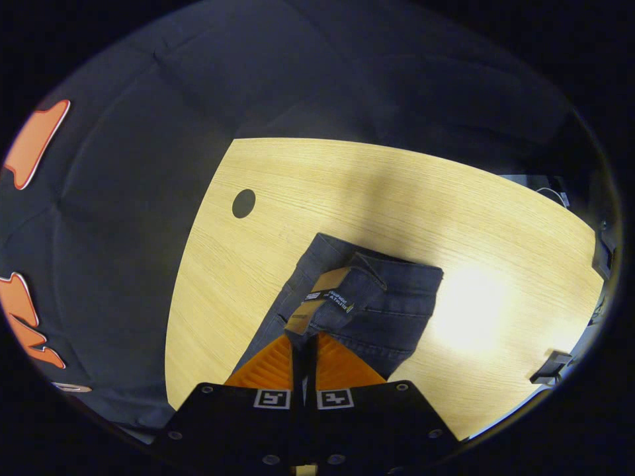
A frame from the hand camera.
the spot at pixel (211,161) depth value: 15.2 inches
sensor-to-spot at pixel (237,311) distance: 11.5 inches
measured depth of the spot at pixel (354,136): 23.8 inches
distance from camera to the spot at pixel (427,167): 8.7 inches
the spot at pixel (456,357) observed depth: 6.1 inches
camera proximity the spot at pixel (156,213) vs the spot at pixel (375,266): the spot at pixel (375,266)
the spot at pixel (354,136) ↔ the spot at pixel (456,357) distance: 26.9 inches
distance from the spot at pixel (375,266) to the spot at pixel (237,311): 8.7 inches
